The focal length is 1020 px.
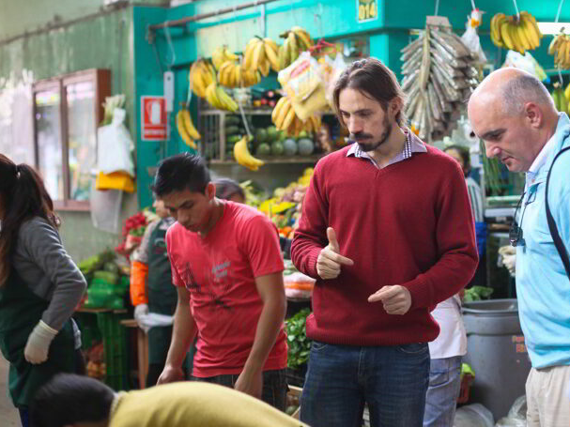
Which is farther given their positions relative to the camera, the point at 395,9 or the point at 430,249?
the point at 395,9

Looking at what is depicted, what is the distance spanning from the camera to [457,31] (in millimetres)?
6483

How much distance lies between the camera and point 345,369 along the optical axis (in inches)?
123

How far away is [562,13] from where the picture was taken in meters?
6.98

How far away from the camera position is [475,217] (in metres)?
7.48

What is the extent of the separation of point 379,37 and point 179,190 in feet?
10.2

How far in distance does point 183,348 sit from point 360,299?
993 mm

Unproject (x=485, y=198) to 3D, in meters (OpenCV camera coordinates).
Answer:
(1.62, -0.12, 8.19)

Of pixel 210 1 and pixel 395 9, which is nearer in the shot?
pixel 395 9

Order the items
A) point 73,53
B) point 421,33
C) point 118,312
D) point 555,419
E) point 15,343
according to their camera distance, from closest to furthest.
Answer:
1. point 555,419
2. point 15,343
3. point 421,33
4. point 118,312
5. point 73,53

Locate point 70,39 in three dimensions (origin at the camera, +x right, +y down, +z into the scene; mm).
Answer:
(-2010, -1631, 9558)

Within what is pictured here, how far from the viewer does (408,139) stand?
10.3ft

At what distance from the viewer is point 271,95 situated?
8.73 metres

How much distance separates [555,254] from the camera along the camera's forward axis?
2.61 metres

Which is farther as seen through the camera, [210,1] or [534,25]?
[210,1]

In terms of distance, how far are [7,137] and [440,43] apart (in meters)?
6.63

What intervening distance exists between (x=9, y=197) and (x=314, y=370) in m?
1.37

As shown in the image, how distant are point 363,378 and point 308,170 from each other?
185 inches

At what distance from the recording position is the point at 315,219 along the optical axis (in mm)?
3304

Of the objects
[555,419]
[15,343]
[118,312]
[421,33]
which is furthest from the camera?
[118,312]

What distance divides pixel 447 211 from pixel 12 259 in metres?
1.65

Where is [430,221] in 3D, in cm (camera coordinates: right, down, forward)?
(44, 2, 308)

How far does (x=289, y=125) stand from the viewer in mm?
6623
